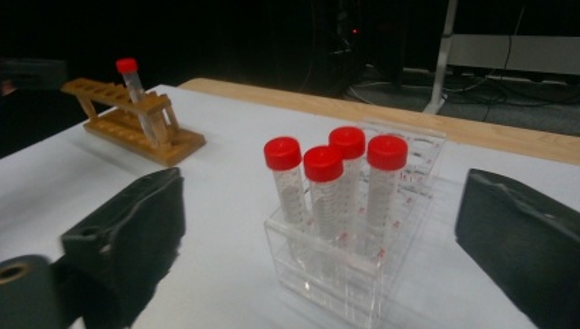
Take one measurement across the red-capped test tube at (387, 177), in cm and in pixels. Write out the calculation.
Real size ≈ 6.5 cm
Edge pixels: (387, 135), (387, 244)
Size in pixels = 244 - 135 = 109 px
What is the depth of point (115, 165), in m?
0.414
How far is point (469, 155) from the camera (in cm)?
33.9
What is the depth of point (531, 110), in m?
1.500
